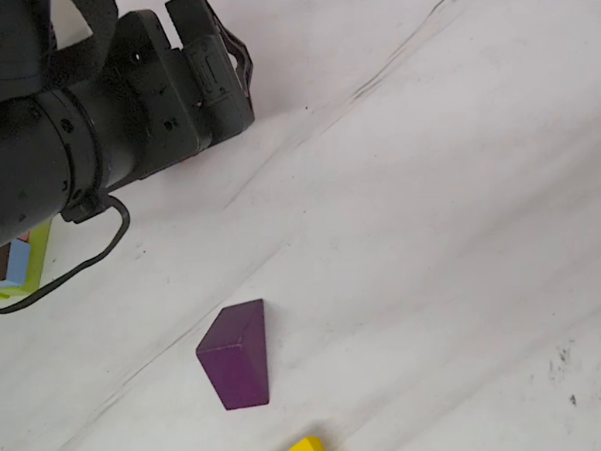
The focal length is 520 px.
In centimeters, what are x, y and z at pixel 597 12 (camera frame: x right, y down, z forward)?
(15.6, -10.3, 27.8)

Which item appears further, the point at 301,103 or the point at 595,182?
the point at 301,103

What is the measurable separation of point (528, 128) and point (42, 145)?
9.06 inches

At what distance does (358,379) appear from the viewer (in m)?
0.270

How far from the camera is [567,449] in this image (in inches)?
8.63

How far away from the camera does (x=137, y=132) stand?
10.50 inches

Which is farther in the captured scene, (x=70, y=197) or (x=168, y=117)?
(x=168, y=117)

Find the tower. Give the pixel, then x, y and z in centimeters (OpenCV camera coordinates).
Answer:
(22, 263), at (-19.9, 2.7, 38.1)

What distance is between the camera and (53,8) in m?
0.180

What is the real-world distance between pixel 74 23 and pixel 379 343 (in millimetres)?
190

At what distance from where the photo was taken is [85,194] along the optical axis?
242mm

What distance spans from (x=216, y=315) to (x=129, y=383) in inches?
2.88

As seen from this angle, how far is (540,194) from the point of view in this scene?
260 mm

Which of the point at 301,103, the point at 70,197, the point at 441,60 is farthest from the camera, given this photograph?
the point at 301,103

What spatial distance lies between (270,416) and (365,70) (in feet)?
0.664

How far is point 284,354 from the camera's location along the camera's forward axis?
0.293m

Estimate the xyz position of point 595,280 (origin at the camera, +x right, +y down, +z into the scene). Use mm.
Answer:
(138, 24, 237)

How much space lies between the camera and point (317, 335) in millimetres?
288
